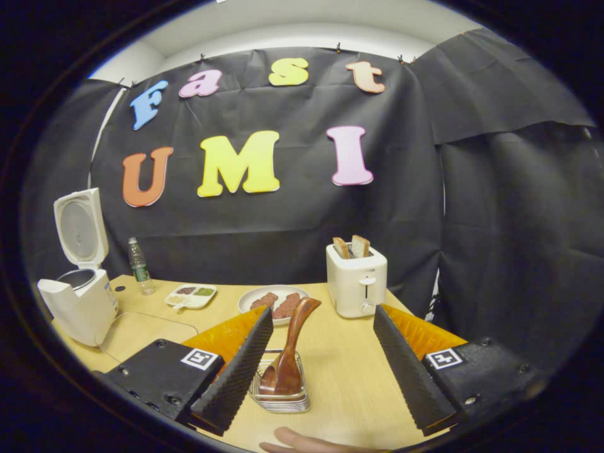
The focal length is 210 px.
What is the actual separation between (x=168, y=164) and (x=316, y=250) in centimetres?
78.9

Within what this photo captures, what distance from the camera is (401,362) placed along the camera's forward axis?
2.90 inches

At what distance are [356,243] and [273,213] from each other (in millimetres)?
377

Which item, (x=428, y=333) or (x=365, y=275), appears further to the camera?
(x=365, y=275)

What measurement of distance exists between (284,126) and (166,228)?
0.714 meters

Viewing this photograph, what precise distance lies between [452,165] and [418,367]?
0.946m

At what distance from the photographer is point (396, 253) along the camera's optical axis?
0.828 m

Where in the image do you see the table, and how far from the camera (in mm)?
(343, 364), 277 mm

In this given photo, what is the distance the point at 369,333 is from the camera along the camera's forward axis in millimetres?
366

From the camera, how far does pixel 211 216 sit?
2.535 feet

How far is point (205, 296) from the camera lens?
0.549 metres

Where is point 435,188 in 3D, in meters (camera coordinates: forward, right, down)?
(0.765, 0.609, -0.205)

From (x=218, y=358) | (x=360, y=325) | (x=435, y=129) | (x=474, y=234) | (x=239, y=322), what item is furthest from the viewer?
(x=435, y=129)

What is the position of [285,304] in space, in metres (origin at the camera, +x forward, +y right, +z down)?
(0.510, -0.047, 0.241)

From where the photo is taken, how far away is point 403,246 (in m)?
0.824

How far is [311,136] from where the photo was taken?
772mm

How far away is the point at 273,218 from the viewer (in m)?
0.788

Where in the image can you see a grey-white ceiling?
(292, 12)

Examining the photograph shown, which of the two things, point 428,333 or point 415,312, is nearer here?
point 428,333
